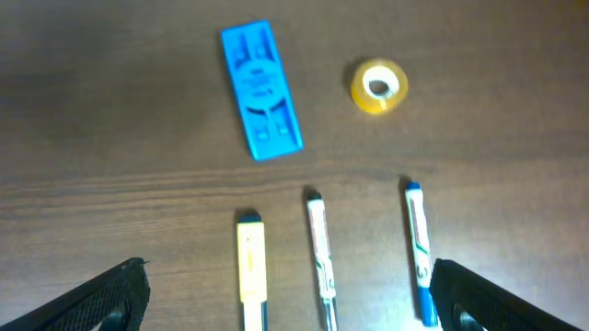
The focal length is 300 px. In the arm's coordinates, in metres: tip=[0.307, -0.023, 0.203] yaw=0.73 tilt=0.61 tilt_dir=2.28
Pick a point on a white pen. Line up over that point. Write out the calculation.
White pen: pixel (318, 248)
Going straight down, the gripper lands at: (290, 235)
Gap right in the picture ~ 0.028 m
Gap up in the picture ~ -0.013 m
Picture right, in the arm's axes = (cos(yaw), sin(yaw)) = (cos(0.73), sin(0.73)) = (0.745, 0.667)
Picture up, in the arm's axes = (-sin(yaw), cos(yaw)) = (-0.667, 0.745)
Move = gap right * picture right + gap up * picture up = 0.028 * (0.745, 0.667) + (-0.013) * (-0.667, 0.745) = (0.030, 0.009) m
Goal = tip + move = (0.307, -0.023) + (0.030, 0.009) = (0.337, -0.014) m
Distance to move = sqrt(0.030**2 + 0.009**2) = 0.031 m
Lined up to begin with (within 0.02 m)? 0.031 >= 0.02, so no
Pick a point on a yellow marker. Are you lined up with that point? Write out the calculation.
Yellow marker: pixel (250, 266)
Going straight down, the gripper lands at: (290, 235)
Gap right in the picture ~ -0.039 m
Gap up in the picture ~ -0.028 m
Picture right, in the arm's axes = (cos(yaw), sin(yaw)) = (cos(0.73), sin(0.73)) = (0.745, 0.667)
Picture up, in the arm's axes = (-sin(yaw), cos(yaw)) = (-0.667, 0.745)
Move = gap right * picture right + gap up * picture up = -0.039 * (0.745, 0.667) + (-0.028) * (-0.667, 0.745) = (-0.010, -0.047) m
Goal = tip + move = (0.307, -0.023) + (-0.010, -0.047) = (0.297, -0.070) m
Distance to move = sqrt((-0.010)**2 + (-0.047)**2) = 0.048 m
Lined up (within 0.02 m)? 0.048 >= 0.02, so no
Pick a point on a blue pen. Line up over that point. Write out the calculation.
Blue pen: pixel (417, 245)
Going straight down, the gripper lands at: (290, 235)
Gap right in the picture ~ 0.125 m
Gap up in the picture ~ -0.009 m
Picture right, in the arm's axes = (cos(yaw), sin(yaw)) = (cos(0.73), sin(0.73)) = (0.745, 0.667)
Picture up, in the arm's axes = (-sin(yaw), cos(yaw)) = (-0.667, 0.745)
Move = gap right * picture right + gap up * picture up = 0.125 * (0.745, 0.667) + (-0.009) * (-0.667, 0.745) = (0.099, 0.077) m
Goal = tip + move = (0.307, -0.023) + (0.099, 0.077) = (0.406, 0.054) m
Distance to move = sqrt(0.099**2 + 0.077**2) = 0.125 m
Lined up to begin with (within 0.02 m)? 0.125 >= 0.02, so no
